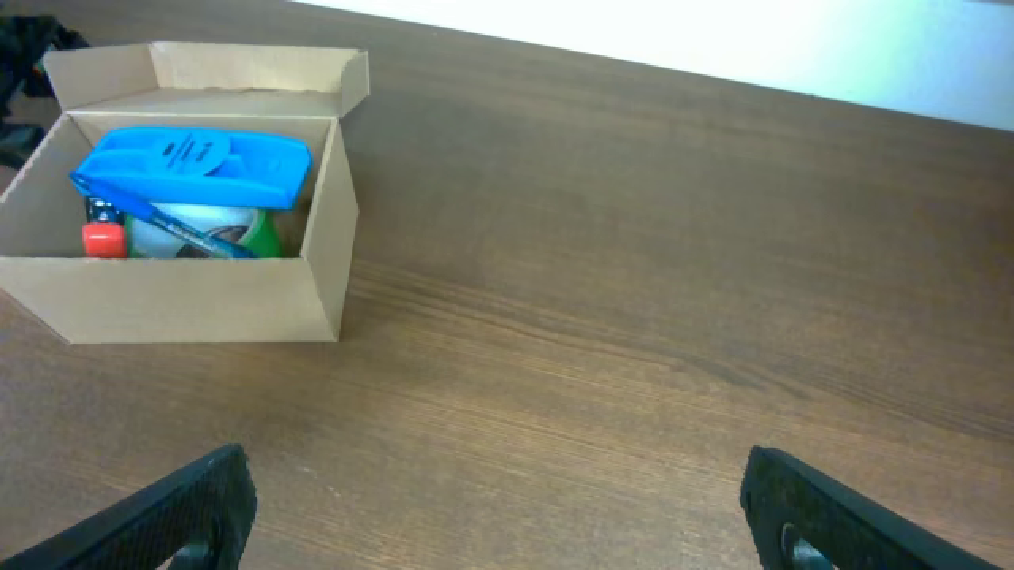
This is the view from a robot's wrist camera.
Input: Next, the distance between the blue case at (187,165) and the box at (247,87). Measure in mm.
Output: 187
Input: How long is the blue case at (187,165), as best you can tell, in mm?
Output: 145
